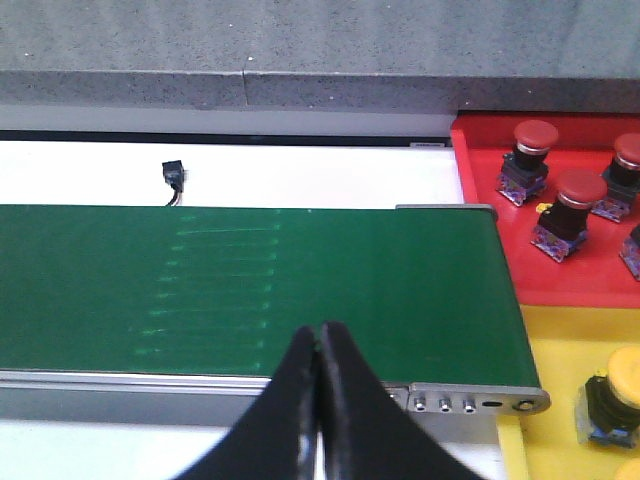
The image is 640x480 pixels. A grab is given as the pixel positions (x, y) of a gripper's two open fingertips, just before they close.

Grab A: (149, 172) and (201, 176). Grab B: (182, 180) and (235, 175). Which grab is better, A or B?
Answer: A

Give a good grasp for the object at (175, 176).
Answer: [[156, 182], [193, 175]]

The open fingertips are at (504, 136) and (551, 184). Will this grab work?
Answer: Yes

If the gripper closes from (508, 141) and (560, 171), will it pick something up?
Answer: Yes

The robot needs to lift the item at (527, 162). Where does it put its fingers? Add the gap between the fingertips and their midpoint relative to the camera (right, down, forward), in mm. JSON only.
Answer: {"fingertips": [[496, 150], [561, 164]], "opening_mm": 57, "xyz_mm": [196, -66, 460]}

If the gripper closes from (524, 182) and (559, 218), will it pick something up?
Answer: No

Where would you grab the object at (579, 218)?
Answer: [[526, 219], [612, 199]]

